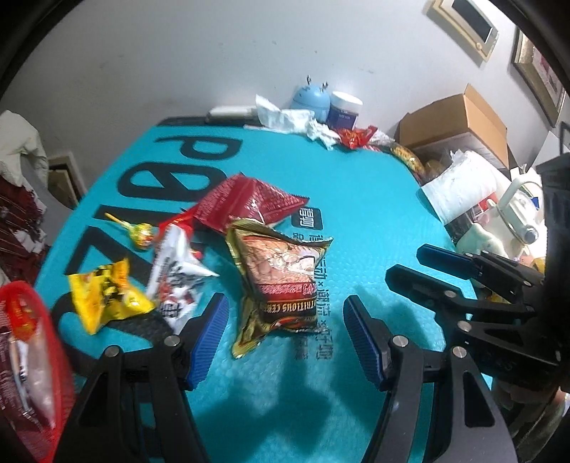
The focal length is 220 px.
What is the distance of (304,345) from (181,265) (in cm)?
11.7

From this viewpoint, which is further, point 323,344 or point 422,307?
point 422,307

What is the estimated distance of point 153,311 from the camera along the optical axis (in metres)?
0.160

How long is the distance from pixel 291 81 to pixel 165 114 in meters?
0.331

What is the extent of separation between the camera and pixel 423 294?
4.14 inches

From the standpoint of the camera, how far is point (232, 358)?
0.500 ft

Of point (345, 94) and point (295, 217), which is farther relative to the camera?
point (345, 94)

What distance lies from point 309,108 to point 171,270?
0.413 m

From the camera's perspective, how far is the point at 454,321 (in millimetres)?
77

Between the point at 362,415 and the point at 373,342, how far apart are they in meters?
0.125

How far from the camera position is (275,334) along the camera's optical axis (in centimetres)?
17.2

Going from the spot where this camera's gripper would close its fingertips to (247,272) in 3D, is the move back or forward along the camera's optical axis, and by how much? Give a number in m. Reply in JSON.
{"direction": "forward", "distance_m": 0.022}

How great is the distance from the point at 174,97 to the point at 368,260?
552 millimetres

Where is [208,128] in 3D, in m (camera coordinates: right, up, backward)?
(-0.152, 0.229, -0.383)

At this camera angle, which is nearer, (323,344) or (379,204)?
(323,344)

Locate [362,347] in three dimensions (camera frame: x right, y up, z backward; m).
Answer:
(0.034, -0.047, -0.084)

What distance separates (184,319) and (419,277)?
0.165 m

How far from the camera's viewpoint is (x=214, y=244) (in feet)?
0.712

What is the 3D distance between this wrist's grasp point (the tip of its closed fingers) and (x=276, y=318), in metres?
0.022

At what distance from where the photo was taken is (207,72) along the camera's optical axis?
14.47 inches

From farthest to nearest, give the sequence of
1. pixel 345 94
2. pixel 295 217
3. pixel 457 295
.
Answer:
pixel 345 94 → pixel 295 217 → pixel 457 295

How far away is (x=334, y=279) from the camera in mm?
216

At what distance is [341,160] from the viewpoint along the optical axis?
37.2cm

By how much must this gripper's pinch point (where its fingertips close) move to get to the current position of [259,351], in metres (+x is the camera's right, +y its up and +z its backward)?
(-0.020, -0.054, -0.030)

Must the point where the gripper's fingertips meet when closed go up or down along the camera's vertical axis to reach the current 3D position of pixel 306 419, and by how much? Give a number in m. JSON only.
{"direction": "down", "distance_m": 0.105}

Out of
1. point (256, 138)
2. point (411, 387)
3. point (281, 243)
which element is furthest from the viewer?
point (256, 138)

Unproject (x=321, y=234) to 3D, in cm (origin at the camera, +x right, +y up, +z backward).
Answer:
(4.3, 0.8, -25.2)
